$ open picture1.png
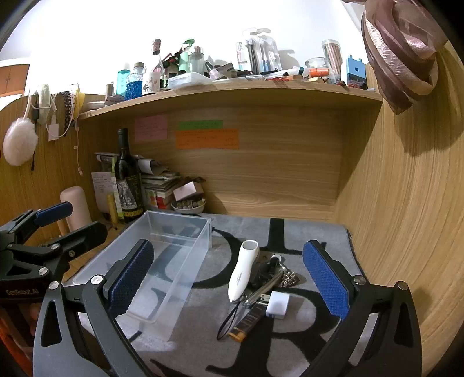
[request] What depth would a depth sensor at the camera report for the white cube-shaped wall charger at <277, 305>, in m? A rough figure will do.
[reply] Seen from the camera, the white cube-shaped wall charger at <277, 305> lies at a depth of 0.21 metres.
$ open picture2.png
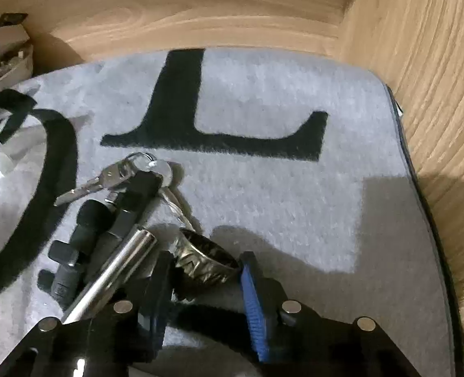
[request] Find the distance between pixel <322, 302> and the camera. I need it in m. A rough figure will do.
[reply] Relative to the camera, pixel <322, 302> sits at a depth of 0.12 metres.
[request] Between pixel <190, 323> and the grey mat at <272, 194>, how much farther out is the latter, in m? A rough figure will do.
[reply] From the camera, the grey mat at <272, 194> is more distant than pixel <190, 323> by 0.05 metres.
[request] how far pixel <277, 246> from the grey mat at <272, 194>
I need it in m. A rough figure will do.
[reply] The distance of pixel <277, 246> from the grey mat at <272, 194> is about 0.03 metres.
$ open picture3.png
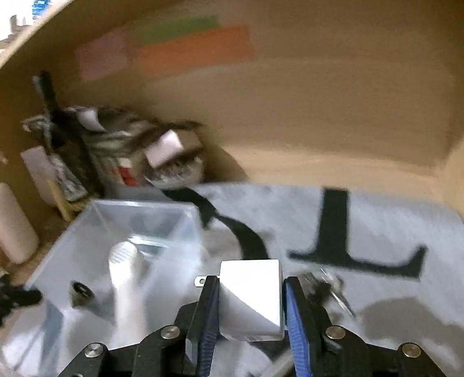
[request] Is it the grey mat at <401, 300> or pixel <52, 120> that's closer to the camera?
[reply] Checking the grey mat at <401, 300> against pixel <52, 120>, the one with less depth is the grey mat at <401, 300>.
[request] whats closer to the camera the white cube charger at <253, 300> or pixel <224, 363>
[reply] Comparing how far the white cube charger at <253, 300> and pixel <224, 363> are from the camera, the nearer is the white cube charger at <253, 300>.
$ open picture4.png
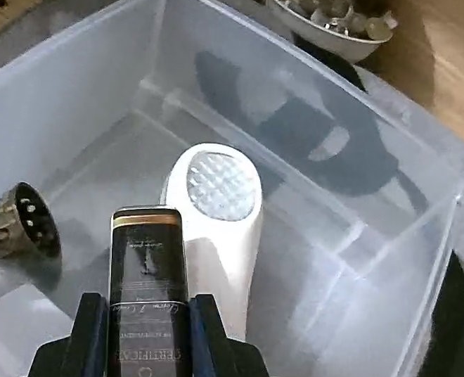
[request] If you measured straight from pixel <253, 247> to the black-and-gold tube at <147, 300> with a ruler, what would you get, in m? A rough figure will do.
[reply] The actual distance between pixel <253, 247> and the black-and-gold tube at <147, 300> is close to 0.06 metres.
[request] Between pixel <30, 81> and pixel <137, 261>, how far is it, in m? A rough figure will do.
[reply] distance from pixel <137, 261> to pixel <30, 81> is roughly 0.08 metres
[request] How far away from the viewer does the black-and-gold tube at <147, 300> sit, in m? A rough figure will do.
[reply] Looking through the camera, the black-and-gold tube at <147, 300> is about 0.11 metres away.
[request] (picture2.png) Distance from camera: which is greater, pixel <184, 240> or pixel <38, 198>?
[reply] Between pixel <184, 240> and pixel <38, 198>, the more distant from the lens is pixel <38, 198>.
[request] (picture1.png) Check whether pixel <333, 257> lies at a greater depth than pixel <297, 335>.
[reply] yep
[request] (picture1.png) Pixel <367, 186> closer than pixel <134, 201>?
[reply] yep
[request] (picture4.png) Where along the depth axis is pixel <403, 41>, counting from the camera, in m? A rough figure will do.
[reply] The depth of pixel <403, 41> is 0.34 metres.
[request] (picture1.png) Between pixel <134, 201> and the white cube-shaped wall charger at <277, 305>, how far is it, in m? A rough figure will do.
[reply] Measured in 3D, the distance from the white cube-shaped wall charger at <277, 305> to pixel <134, 201> is 0.43 metres.
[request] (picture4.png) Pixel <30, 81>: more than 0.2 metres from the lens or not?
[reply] nope
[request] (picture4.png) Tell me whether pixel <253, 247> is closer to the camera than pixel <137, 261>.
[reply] nope
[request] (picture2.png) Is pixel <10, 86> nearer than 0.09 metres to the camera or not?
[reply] nope
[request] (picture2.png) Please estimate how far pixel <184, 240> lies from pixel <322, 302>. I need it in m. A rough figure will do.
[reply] The estimated distance from pixel <322, 302> to pixel <184, 240> is 0.08 metres.
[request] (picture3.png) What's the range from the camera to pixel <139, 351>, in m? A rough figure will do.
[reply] The distance between the camera and pixel <139, 351> comes out to 0.06 metres.
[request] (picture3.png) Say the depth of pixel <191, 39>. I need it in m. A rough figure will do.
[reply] The photo places pixel <191, 39> at a depth of 0.37 metres.
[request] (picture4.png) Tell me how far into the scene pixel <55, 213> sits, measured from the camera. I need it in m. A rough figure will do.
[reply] The camera sees pixel <55, 213> at a depth of 0.18 metres.
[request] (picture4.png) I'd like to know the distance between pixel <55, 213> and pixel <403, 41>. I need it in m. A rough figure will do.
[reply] distance from pixel <55, 213> to pixel <403, 41> is roughly 0.31 metres
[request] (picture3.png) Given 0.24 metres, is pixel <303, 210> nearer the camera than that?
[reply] nope
